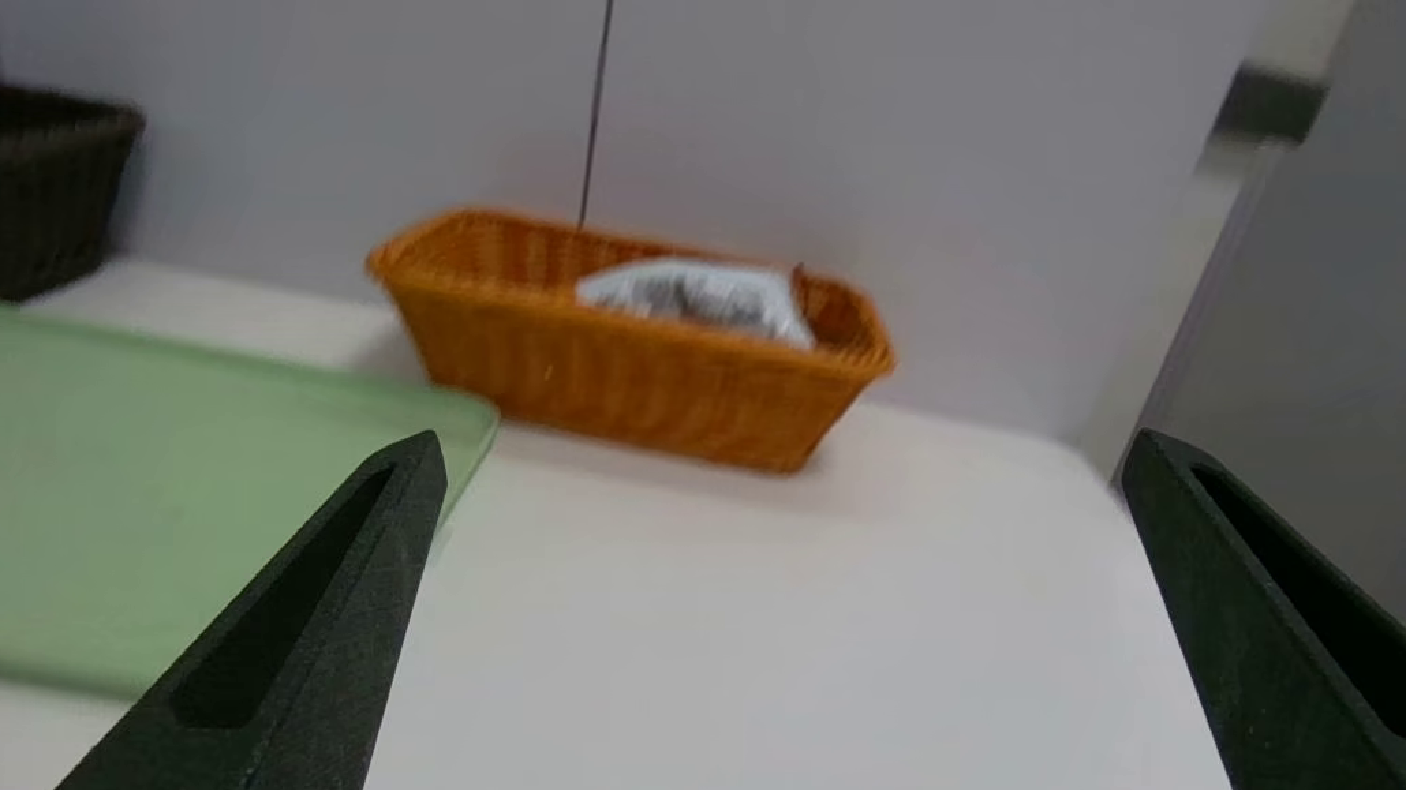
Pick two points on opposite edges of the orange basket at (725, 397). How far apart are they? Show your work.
Physical size: about 25.3 cm
Edge pixels: (388, 290), (864, 387)
Apparent size = sqrt((864 - 388)^2 + (387 - 290)^2) = 486 px
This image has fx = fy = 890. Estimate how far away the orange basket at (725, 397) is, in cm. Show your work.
Depth = focal length * physical size / apparent size = 890 * 25.3 / 486 = 46.3 cm
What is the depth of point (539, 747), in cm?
29.8
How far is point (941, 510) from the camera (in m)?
0.523
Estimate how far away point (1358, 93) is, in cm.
70.6
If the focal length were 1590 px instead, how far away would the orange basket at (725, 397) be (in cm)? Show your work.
Depth = focal length * physical size / apparent size = 1590 * 25.3 / 486 = 82.8 cm
